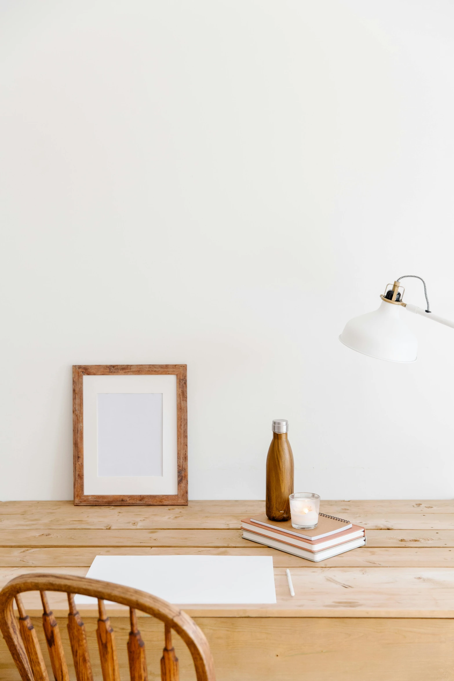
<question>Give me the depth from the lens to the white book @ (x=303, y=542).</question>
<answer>approximately 179 centimeters</answer>
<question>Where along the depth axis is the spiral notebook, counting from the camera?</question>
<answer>approximately 179 centimeters</answer>
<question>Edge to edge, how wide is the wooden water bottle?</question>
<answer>approximately 7 centimeters</answer>
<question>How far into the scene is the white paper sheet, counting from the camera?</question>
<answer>approximately 170 centimeters</answer>
